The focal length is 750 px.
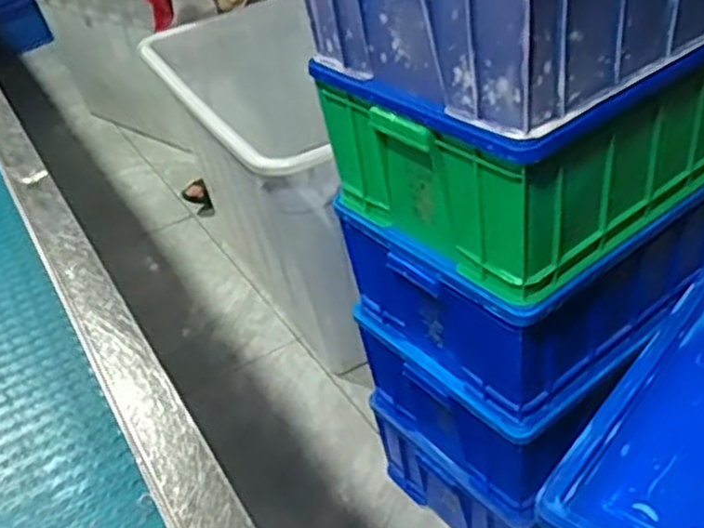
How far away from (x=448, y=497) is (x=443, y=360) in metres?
0.364

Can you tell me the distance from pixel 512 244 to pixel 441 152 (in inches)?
5.60

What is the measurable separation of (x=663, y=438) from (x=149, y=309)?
1.662m

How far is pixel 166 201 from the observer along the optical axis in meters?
2.777

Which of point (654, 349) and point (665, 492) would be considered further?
point (654, 349)

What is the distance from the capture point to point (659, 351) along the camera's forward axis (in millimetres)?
864

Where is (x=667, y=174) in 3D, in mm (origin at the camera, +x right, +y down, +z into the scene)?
(447, -127, 1046)

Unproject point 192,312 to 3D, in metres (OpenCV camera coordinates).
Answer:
(-0.461, 0.141, 2.174)

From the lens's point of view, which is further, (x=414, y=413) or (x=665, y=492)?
(x=414, y=413)

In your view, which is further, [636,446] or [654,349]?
[654,349]

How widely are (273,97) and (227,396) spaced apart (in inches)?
42.68

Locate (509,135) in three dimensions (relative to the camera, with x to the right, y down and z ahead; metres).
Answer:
(0.172, -0.141, 0.810)

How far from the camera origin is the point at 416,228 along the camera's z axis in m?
1.073

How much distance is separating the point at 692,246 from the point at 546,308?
449 mm

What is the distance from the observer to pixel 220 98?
7.829ft

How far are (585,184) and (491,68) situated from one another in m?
0.224

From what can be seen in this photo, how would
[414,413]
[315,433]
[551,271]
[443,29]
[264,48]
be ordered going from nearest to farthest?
[443,29], [551,271], [414,413], [315,433], [264,48]

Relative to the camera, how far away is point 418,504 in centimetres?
156.4

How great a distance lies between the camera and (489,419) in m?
1.130

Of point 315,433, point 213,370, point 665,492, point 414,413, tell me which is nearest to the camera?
point 665,492

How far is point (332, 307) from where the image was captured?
1818 millimetres

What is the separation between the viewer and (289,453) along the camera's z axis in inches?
69.73

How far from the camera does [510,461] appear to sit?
1255 mm
